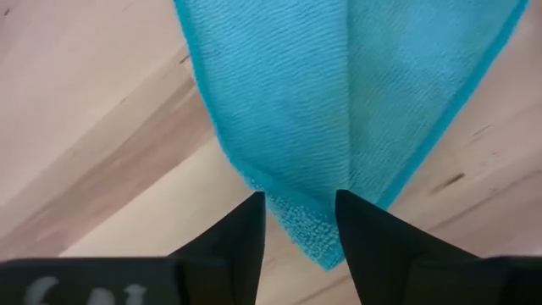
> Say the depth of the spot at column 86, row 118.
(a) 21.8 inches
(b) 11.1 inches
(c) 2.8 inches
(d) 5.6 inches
d
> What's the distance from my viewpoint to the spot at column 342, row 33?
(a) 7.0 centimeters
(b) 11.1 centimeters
b
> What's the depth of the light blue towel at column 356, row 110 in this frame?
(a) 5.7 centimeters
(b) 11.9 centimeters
b
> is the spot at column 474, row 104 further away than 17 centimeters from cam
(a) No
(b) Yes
a
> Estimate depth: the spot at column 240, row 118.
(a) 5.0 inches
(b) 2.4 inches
a
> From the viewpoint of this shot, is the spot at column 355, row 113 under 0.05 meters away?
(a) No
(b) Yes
a
